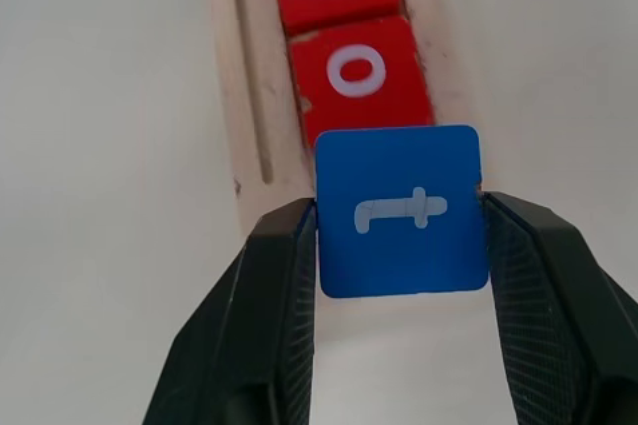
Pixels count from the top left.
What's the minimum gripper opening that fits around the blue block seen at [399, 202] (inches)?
It's about 1.2 inches across.
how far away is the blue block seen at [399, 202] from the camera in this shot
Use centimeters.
Around 9.8 centimeters.
